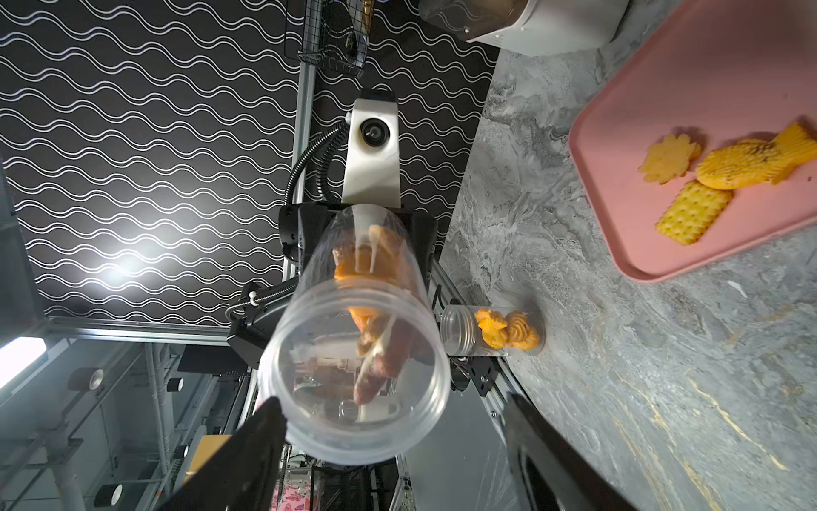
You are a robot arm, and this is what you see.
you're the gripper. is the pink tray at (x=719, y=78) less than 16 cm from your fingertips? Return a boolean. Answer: false
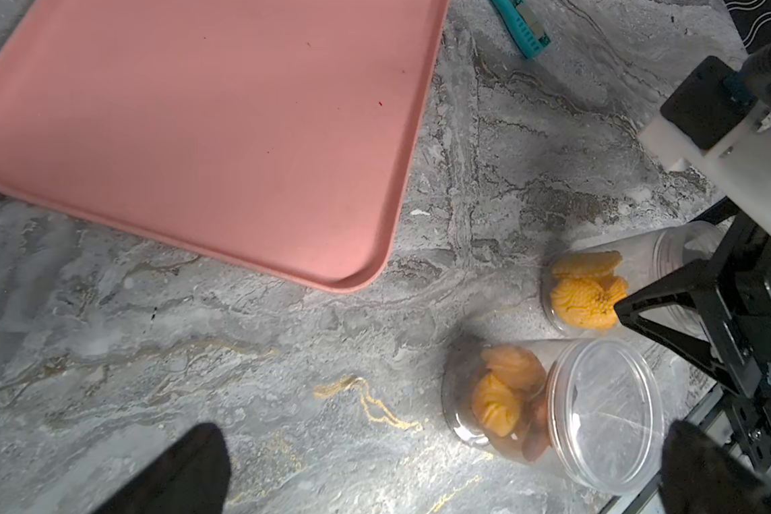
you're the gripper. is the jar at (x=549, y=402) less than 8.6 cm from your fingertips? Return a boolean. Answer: false
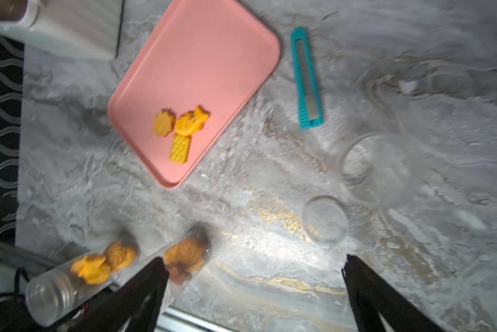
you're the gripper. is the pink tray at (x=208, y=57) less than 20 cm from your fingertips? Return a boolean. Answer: false
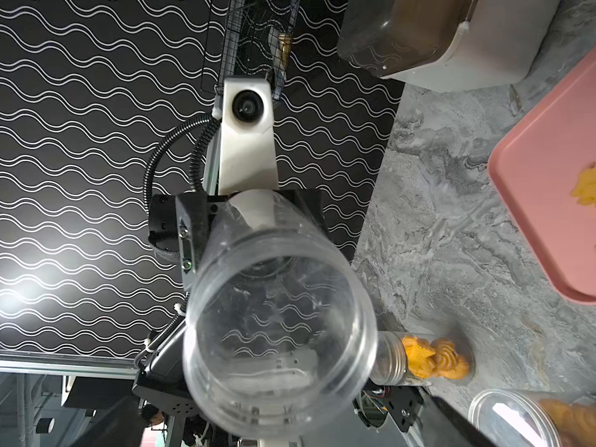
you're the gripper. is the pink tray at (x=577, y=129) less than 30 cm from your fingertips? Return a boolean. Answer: false
